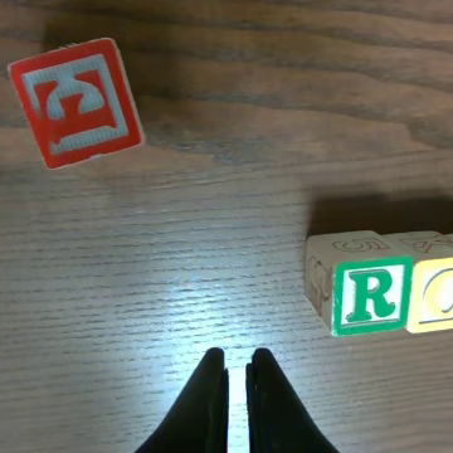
Does the red block measure less than 3in from side to side? Write 1 for yes and 0 for no. Answer: 1
